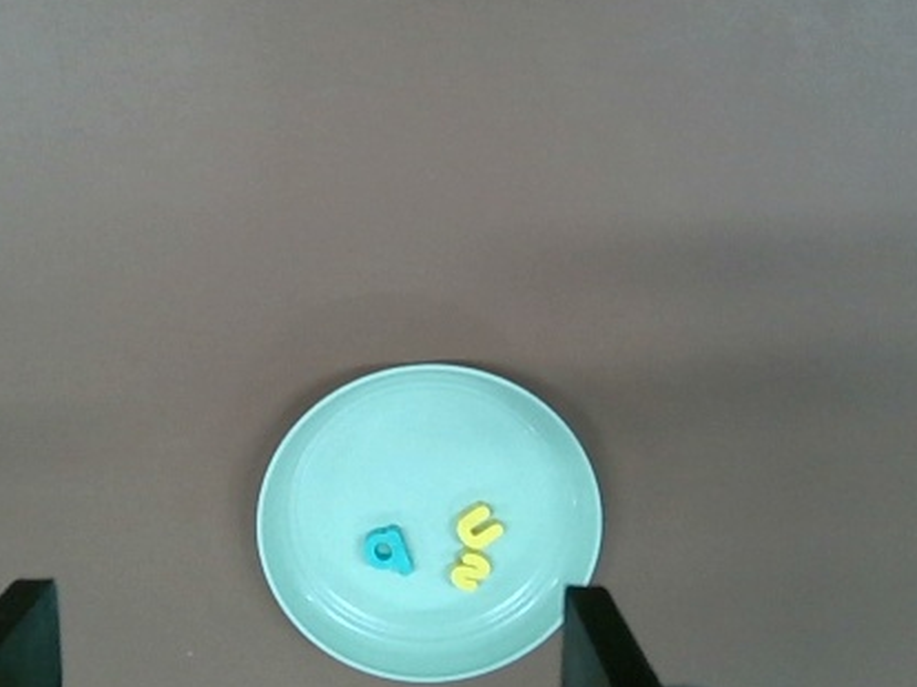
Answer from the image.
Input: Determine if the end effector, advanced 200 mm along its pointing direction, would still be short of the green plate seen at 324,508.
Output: Yep.
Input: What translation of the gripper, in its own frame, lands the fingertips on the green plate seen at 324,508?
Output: 16 mm to the left, then 109 mm down, then 336 mm forward.
